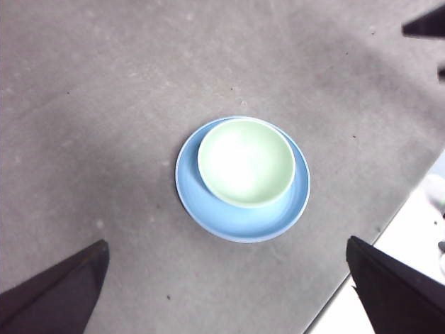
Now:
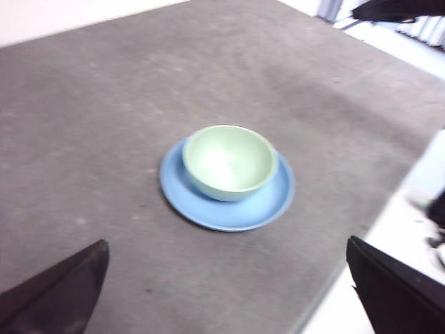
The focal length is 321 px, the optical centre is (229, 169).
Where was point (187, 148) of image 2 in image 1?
[200, 151]
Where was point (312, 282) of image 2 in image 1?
[320, 288]
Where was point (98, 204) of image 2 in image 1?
[114, 205]
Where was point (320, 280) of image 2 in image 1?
[328, 286]
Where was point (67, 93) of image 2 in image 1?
[67, 58]
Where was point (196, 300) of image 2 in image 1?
[212, 307]
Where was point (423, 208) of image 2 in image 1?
[440, 205]
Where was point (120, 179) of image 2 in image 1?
[134, 174]
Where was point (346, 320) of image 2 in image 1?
[347, 324]
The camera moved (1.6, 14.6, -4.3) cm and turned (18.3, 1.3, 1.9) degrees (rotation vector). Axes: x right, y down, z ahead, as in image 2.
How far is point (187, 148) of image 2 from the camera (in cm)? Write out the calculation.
Match in image 1: (200, 151)
Lens distortion: small
Without the rotation = (200, 151) rotated by (-18.3, -1.3, -1.9) degrees = (193, 257)
Disparity in y = 257 - 148 = 109 px
Pixels from centre = 257 - 169 = 88 px
Depth = (focal length * move down - pixels from centre * move ahead) / disparity = (321 * 14.6 - 88 * (-4.3)) / 109 = (4686.6 - (-378.4)) / 109 = 5065 / 109 = 46.5 cm
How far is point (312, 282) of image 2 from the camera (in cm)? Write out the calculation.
Match in image 1: (320, 288)
Lens distortion: small
Without the rotation = (320, 288) rotated by (-18.3, -1.3, -1.9) degrees = (336, 420)
Disparity in y = 420 - 282 = 138 px
Pixels from centre = 420 - 169 = 251 px
Depth = (focal length * move down - pixels from centre * move ahead) / disparity = (321 * 14.6 - 251 * (-4.3)) / 138 = (4686.6 - (-1079.3)) / 138 = 5765.9 / 138 = 41.8 cm
